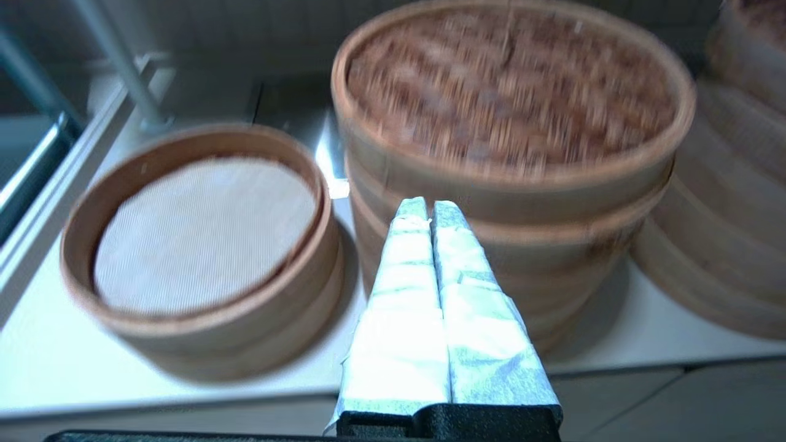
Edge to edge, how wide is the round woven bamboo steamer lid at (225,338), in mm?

258 mm

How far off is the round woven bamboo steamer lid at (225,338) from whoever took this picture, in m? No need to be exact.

0.37 m

